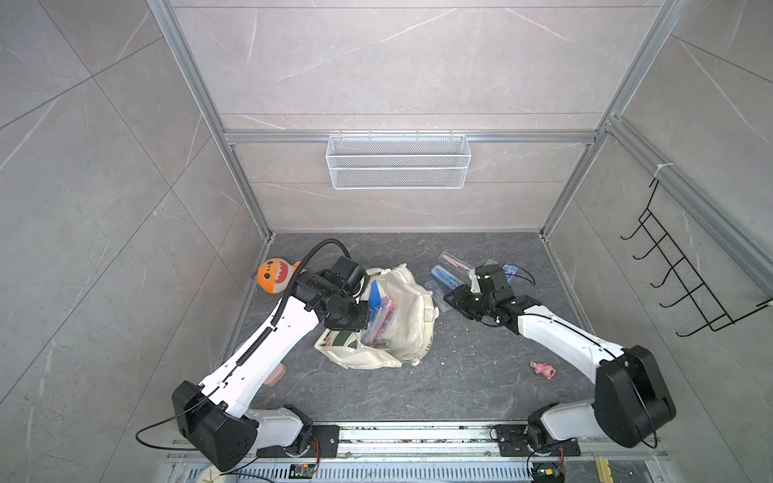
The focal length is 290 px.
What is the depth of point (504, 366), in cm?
88.0
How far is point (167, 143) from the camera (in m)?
0.726
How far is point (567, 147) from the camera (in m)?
0.988
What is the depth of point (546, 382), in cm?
85.0
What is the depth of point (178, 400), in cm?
39.5
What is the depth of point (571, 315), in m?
0.997
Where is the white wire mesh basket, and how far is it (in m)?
(389, 169), 1.007 m
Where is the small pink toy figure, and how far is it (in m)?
(544, 369), 0.842 m
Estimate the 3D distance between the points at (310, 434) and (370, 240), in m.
0.715
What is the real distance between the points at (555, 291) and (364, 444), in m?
0.810
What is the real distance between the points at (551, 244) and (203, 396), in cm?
129.7
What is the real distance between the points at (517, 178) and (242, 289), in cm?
110.1
